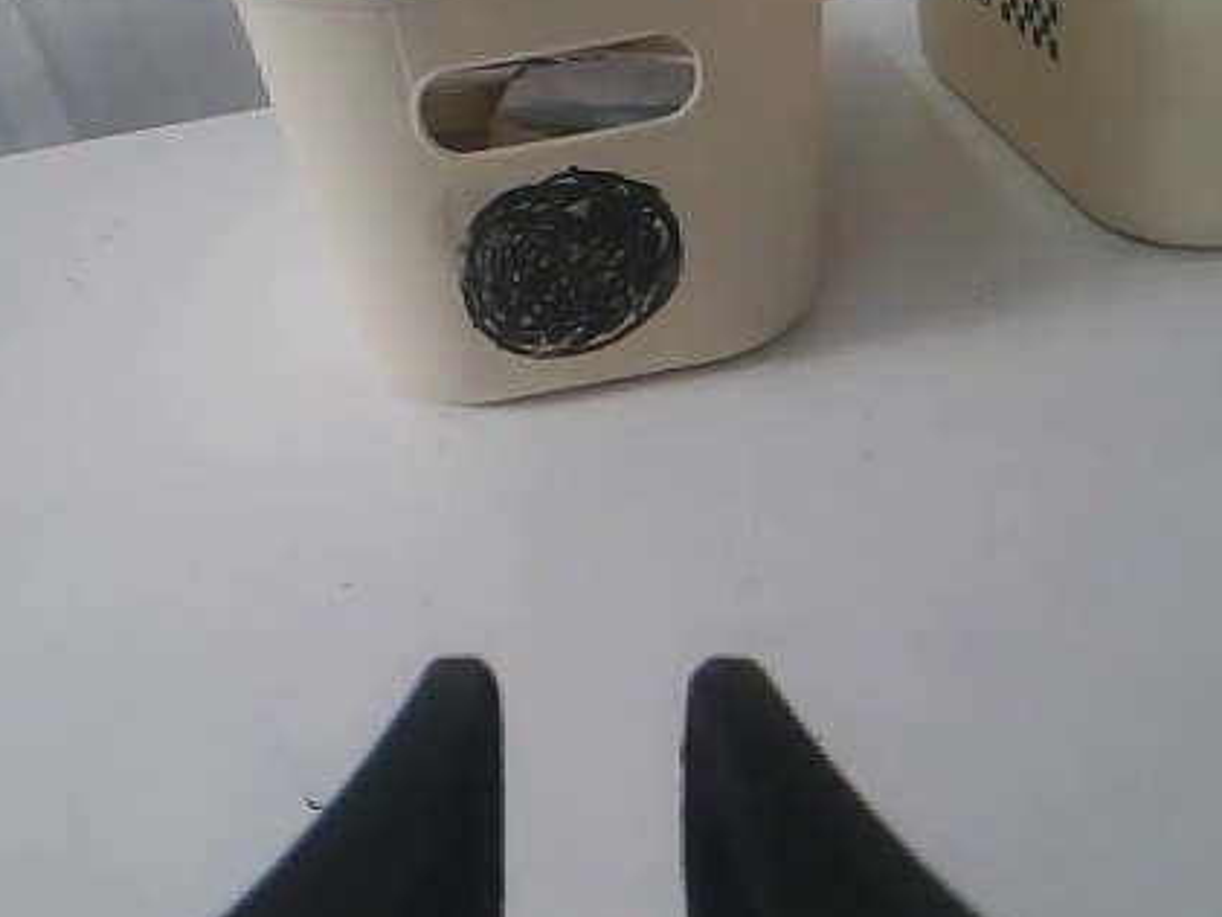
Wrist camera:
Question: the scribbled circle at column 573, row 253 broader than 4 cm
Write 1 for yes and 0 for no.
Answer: 1

